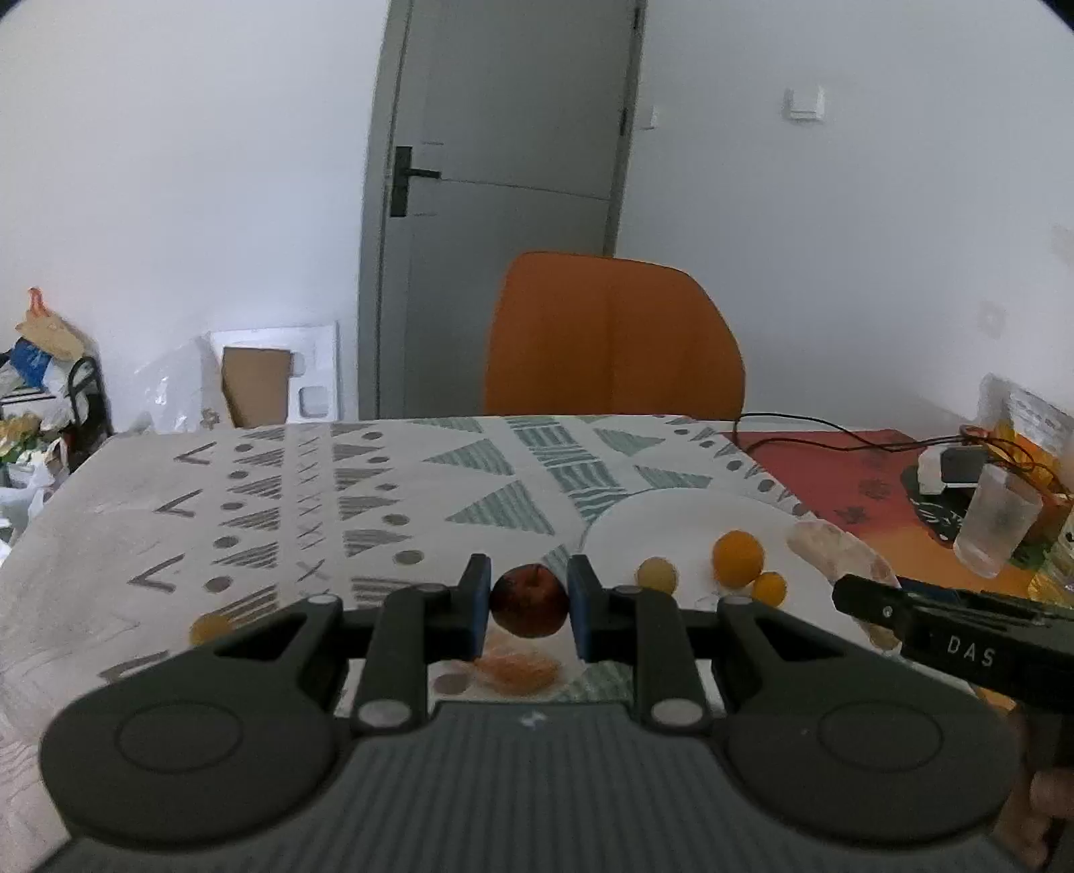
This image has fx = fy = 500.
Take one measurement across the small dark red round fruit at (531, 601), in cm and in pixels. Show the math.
Actual size ≈ 2.0 cm
Edges: (497, 621), (561, 585)
Size in the image = √((561 - 497)² + (621 - 585)²) = 73 px
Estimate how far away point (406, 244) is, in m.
1.496
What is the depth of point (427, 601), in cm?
9.9
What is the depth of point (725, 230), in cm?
118.1
